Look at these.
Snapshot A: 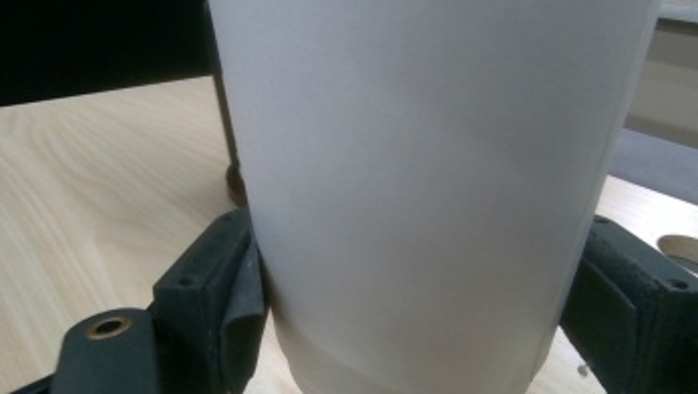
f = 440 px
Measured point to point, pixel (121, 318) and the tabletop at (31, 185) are 31 centimeters apart.
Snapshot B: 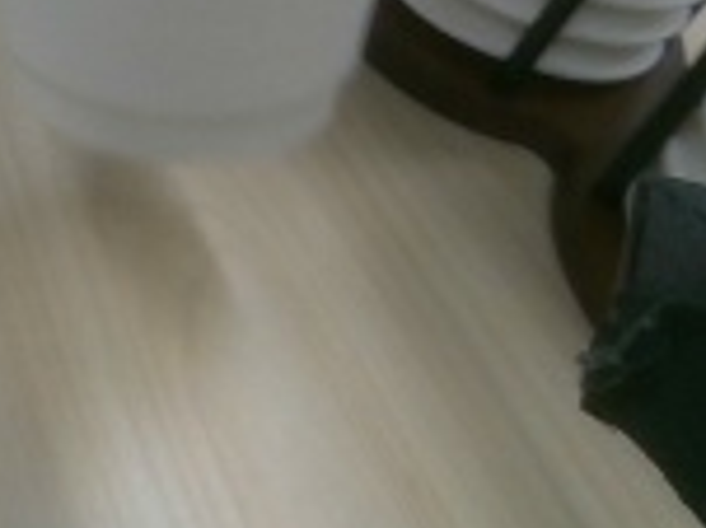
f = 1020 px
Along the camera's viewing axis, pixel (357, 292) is 22 centimeters out.
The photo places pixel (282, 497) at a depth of 18 centimeters.
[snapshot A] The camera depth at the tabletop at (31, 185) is 31 centimeters.
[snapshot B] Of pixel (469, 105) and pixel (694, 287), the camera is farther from pixel (469, 105).
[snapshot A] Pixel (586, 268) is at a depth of 8 centimeters.
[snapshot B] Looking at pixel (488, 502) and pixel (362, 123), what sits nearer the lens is pixel (488, 502).
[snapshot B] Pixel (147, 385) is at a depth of 19 centimeters.
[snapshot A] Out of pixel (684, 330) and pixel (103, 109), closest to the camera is pixel (684, 330).
